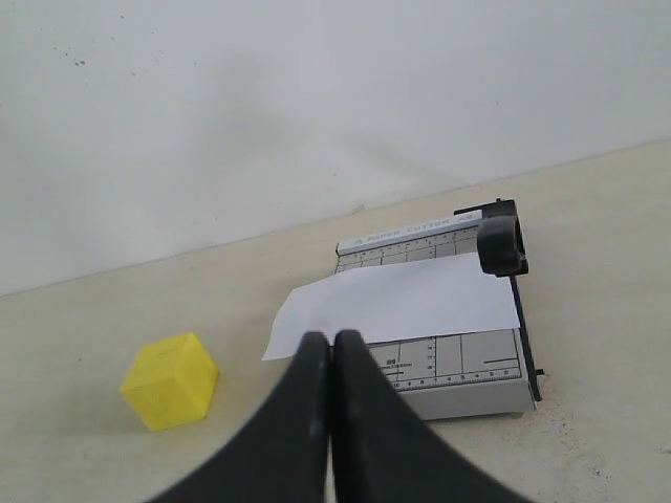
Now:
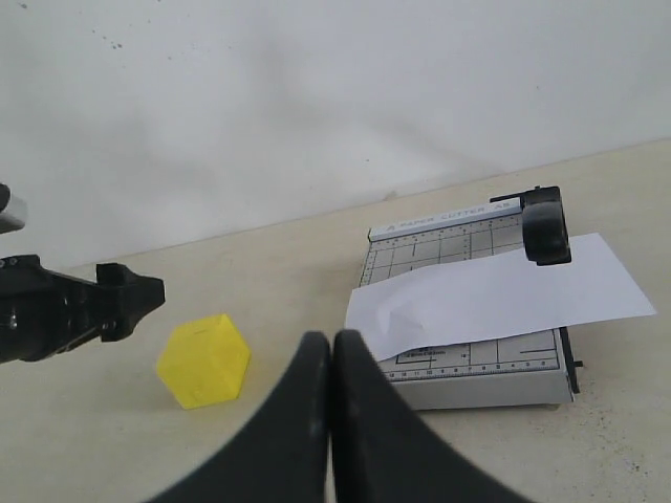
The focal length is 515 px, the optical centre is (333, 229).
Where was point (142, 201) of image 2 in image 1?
[106, 219]
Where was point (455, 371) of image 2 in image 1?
[421, 383]
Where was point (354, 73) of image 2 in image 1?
[320, 90]
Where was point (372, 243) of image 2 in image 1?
[340, 257]
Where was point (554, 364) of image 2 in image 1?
[516, 373]
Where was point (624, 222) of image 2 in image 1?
[581, 233]
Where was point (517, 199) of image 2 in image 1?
[479, 211]
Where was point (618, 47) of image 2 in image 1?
[571, 65]
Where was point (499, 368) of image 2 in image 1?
[464, 378]
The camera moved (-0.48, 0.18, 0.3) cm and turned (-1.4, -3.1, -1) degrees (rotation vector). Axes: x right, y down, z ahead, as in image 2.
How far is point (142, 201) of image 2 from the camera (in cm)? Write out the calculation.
In image 1: (106, 219)
Lens distortion: small
Corrected for the turn = (106, 219) rotated by (1.4, 3.1, 1) degrees = (139, 203)
Disparity in x = 139 - 142 = -3 px, too small to triangulate
Depth by eye: about 85.5 cm
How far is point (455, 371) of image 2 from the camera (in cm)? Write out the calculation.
In image 1: (421, 383)
Lens distortion: small
Corrected for the turn = (421, 383) rotated by (1.4, 3.1, 1) degrees = (447, 373)
Disparity in x = 447 - 455 = -8 px, too small to triangulate
Depth by eye: about 37.9 cm
